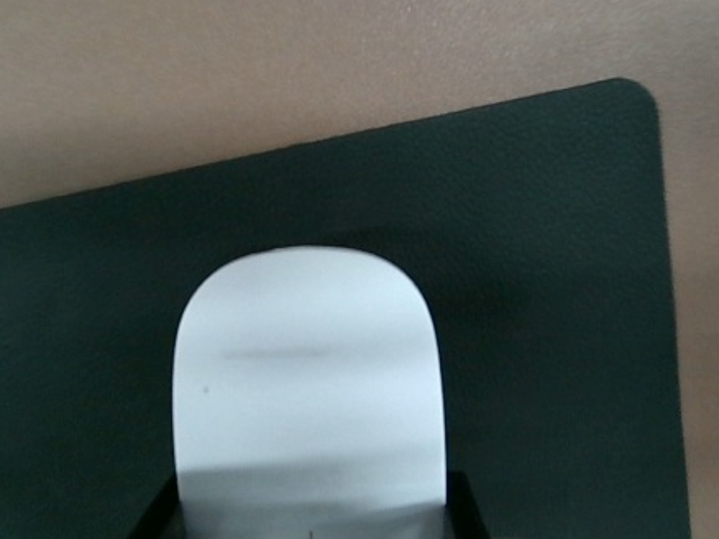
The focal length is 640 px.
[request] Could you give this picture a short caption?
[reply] Pale rounded object over a dark mat
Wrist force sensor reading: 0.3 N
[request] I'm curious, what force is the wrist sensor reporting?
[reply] The wrist force sensor is reporting 0.3 N.
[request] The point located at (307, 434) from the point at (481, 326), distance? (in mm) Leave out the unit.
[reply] 55
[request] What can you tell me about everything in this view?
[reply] A dark, greenish-black mat with a rounded corner and a leathery texture lies on a tan surface. In front of it, a smooth whitish shape with a rounded top rises from the bottom edge of the photo, with dark parts on either side of its base.
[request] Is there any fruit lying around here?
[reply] No, there isn't any fruit in view.
